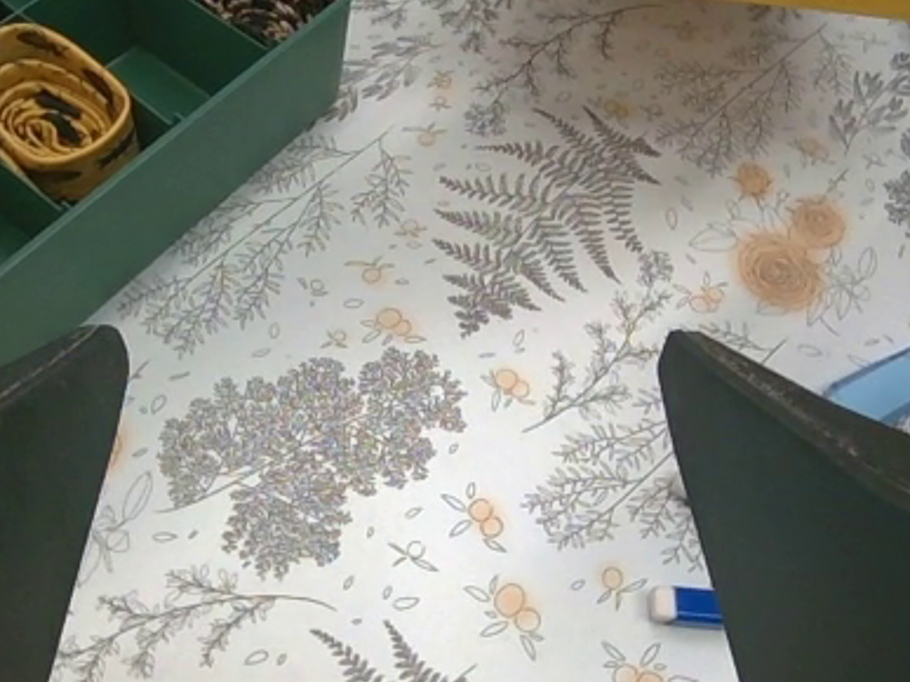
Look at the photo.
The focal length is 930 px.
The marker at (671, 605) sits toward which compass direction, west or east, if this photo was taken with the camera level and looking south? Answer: west
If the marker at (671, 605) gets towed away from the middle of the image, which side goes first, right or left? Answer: right
